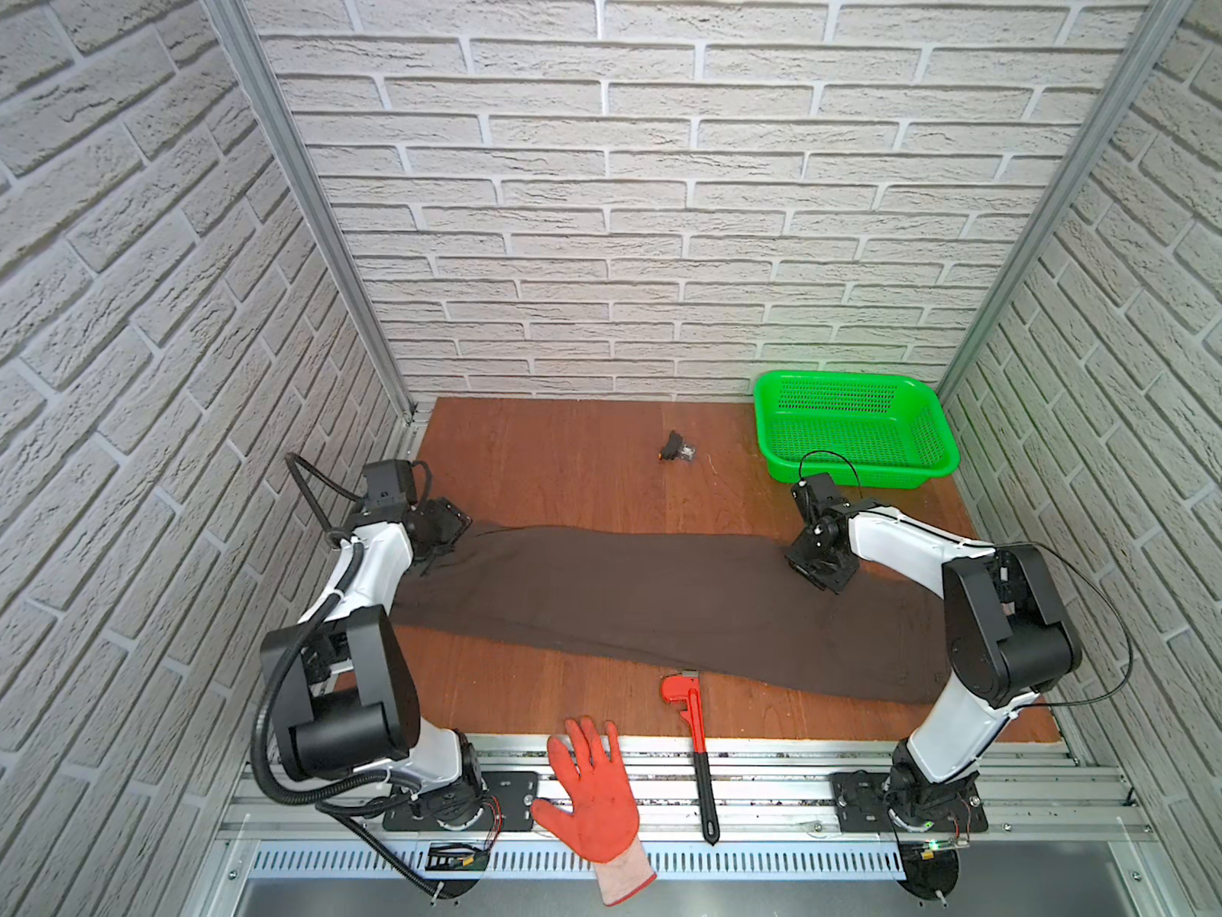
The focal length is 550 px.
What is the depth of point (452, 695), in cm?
85.1
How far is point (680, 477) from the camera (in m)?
1.130
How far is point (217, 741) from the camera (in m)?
0.724
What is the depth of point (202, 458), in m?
0.686
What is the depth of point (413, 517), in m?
0.664
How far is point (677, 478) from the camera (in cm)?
112.3
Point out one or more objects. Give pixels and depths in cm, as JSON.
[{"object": "red work glove", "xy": [602, 827], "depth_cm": 72.6}, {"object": "small black metal object", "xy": [674, 448], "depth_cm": 115.5}, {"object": "red pipe wrench", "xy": [681, 688], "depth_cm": 84.2}]
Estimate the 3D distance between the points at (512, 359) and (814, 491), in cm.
70.8
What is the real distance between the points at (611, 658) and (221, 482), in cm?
59.7
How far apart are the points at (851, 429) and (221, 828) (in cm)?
126.0
